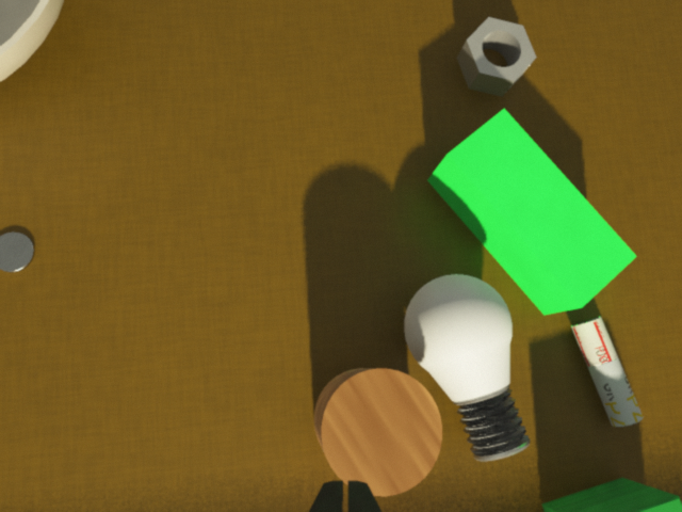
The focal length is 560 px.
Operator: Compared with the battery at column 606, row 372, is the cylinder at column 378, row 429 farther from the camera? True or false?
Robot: False
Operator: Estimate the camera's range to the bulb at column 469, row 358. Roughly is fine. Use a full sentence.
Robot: The distance from the camera to the bulb at column 469, row 358 comes out to 9 inches.
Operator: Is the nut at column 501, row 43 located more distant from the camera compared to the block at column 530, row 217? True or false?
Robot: True
